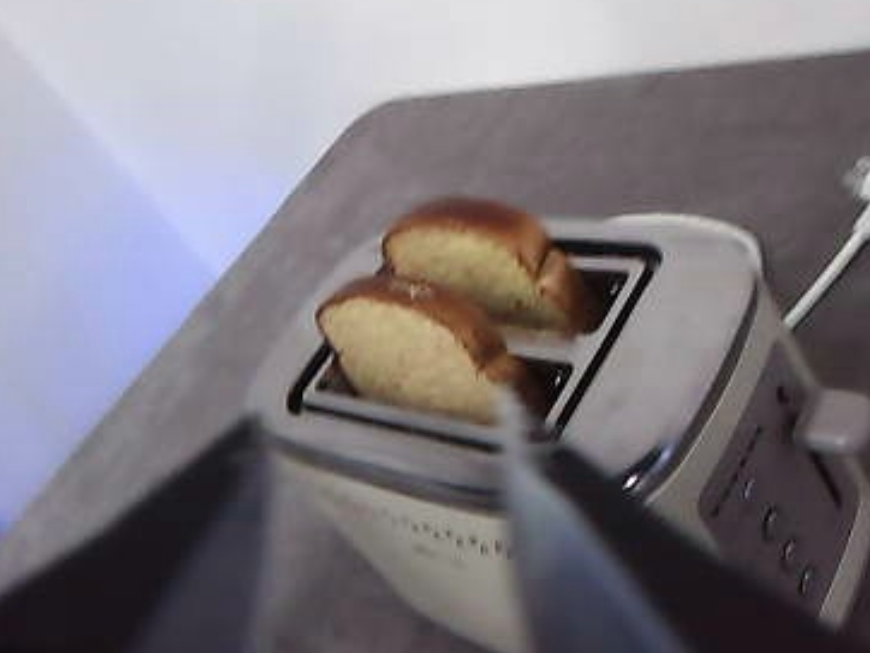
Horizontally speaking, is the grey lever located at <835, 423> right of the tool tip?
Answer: yes
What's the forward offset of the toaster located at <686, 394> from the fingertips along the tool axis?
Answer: approximately 239 millimeters
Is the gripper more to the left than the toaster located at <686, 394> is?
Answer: yes
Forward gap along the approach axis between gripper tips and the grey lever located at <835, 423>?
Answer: approximately 254 millimeters
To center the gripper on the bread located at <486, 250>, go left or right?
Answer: right
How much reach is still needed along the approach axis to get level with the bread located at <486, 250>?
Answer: approximately 336 millimeters
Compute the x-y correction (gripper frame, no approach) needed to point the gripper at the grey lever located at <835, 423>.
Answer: right by 174 millimeters; down by 153 millimeters
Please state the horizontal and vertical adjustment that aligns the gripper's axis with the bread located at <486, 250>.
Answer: right by 44 millimeters; down by 113 millimeters
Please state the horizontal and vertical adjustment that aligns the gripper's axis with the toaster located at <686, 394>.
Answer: right by 110 millimeters; down by 132 millimeters
